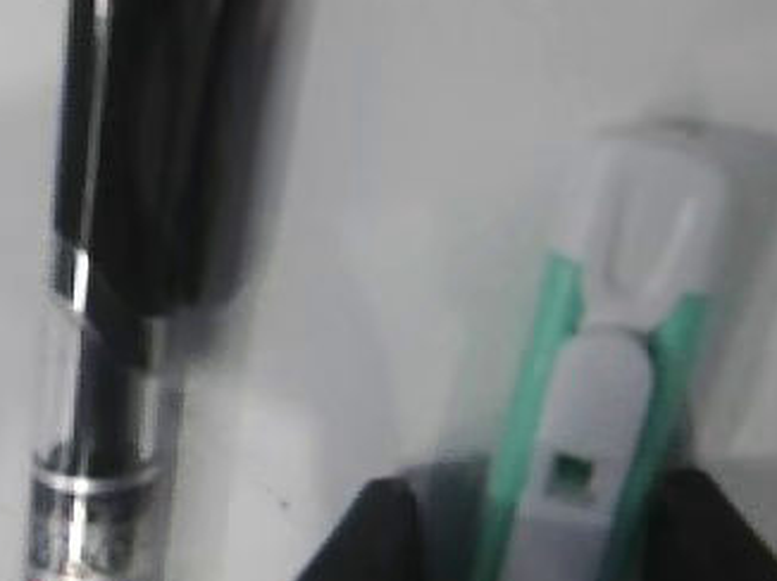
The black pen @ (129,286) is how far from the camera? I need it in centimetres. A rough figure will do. 11
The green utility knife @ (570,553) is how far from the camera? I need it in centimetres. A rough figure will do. 11
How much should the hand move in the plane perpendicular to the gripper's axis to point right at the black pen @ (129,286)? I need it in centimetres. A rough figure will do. 4 to the left, then 3 up
